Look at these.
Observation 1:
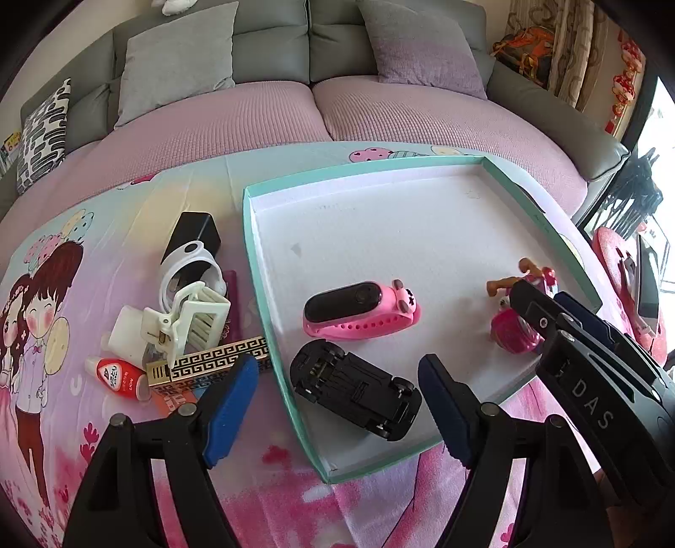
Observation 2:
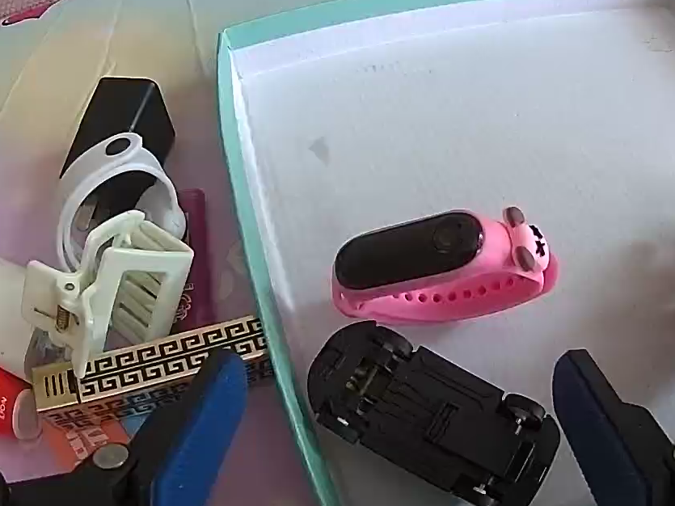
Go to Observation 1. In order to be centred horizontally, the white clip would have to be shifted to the right.
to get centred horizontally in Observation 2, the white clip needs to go right.
